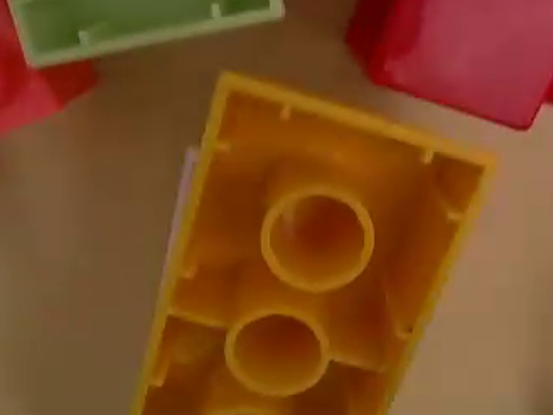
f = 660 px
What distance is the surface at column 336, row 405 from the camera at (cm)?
about 9.1cm
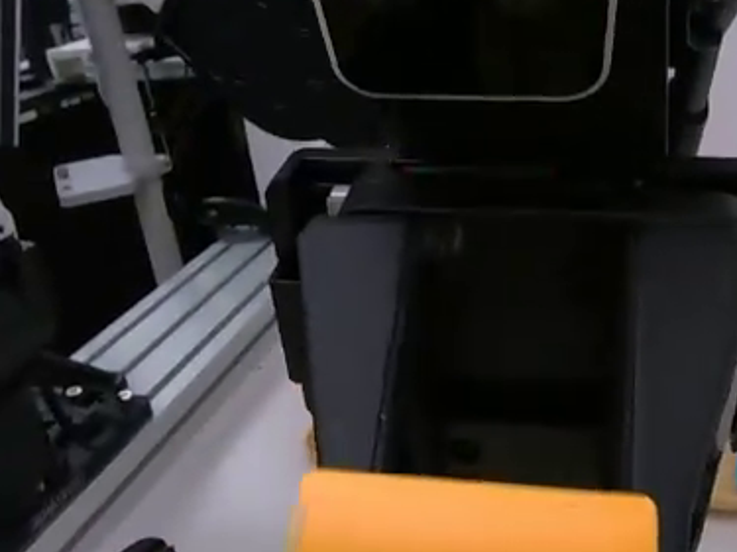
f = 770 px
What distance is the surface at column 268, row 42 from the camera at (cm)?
about 21.6cm
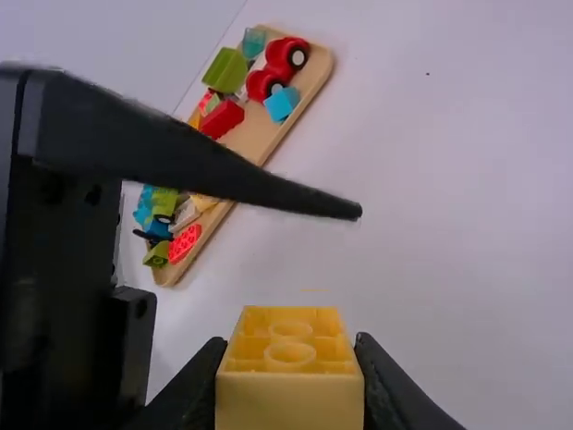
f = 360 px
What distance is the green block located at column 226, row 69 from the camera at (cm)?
about 51.8cm
